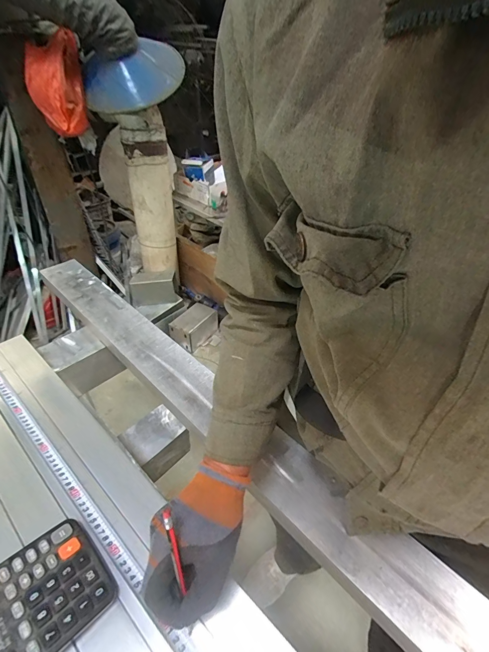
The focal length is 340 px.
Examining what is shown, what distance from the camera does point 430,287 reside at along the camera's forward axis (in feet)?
0.629

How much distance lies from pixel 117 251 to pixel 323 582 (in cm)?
187.0

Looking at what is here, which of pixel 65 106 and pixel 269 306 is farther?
pixel 65 106

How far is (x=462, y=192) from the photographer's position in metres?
0.139

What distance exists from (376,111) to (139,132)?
1577mm

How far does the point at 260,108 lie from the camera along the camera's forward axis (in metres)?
0.197

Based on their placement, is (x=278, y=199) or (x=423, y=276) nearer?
(x=423, y=276)

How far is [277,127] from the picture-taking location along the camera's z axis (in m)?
0.187

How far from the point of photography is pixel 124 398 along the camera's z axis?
1.534 meters

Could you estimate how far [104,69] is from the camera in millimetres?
1245

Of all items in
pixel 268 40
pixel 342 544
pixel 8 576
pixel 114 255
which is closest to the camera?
pixel 268 40

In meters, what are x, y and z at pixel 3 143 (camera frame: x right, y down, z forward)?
(-1.073, -0.810, 1.506)

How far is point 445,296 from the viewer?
19.2cm

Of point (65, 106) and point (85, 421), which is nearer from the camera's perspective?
point (85, 421)

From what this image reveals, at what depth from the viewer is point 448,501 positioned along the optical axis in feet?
0.673

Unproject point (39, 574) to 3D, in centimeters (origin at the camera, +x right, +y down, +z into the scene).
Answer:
(-22.9, 27.8, 37.8)

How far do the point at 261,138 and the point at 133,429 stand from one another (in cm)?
70.7

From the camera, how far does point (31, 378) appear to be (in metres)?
0.642

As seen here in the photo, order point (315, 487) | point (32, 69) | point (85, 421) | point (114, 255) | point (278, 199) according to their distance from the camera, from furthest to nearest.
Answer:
point (114, 255), point (32, 69), point (85, 421), point (315, 487), point (278, 199)

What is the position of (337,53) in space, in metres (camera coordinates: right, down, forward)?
(0.045, -0.133, 0.165)

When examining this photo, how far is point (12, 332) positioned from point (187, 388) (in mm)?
1663

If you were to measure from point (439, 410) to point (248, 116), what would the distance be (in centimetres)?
22.7

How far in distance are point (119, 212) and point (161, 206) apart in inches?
44.84
